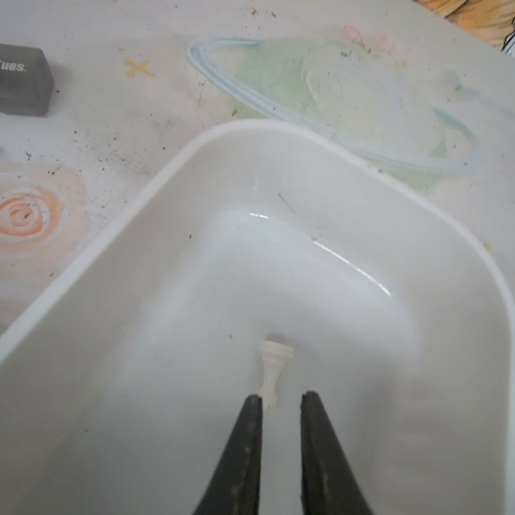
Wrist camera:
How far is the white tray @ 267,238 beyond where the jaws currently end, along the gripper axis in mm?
116 millimetres
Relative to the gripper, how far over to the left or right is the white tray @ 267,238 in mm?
left by 8 millimetres
